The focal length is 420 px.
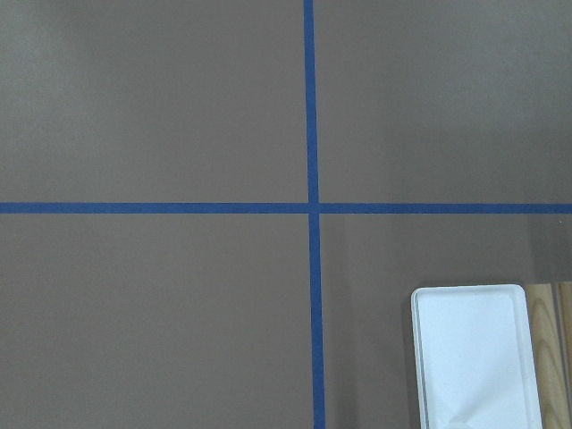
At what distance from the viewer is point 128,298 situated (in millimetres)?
363

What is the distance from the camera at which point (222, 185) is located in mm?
388

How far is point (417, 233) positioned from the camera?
1.291 ft

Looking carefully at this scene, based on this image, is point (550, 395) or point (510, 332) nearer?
point (550, 395)

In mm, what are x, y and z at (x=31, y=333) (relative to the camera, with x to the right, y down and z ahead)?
(-216, 99, 352)

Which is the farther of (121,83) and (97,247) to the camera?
(121,83)

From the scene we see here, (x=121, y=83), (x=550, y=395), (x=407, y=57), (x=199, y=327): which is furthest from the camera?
(x=407, y=57)

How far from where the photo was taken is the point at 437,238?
394 millimetres

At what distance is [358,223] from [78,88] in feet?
0.97

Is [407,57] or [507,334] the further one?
[407,57]

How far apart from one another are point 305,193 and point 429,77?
0.586 ft

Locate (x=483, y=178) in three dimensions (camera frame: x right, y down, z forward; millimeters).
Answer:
(194, -38, 408)

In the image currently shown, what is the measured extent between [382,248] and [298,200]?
90mm

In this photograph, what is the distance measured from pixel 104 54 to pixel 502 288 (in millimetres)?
440

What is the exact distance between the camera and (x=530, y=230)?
0.40 metres

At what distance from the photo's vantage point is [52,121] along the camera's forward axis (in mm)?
387

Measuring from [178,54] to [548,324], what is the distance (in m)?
0.38

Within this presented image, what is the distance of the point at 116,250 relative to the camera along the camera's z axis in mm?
370

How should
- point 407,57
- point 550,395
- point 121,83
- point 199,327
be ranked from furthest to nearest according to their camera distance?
point 407,57
point 121,83
point 199,327
point 550,395

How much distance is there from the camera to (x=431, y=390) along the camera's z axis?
366mm

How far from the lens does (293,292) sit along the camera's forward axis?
14.75 inches

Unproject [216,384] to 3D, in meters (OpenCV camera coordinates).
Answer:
(-0.060, 0.144, 0.356)

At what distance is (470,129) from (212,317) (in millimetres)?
310
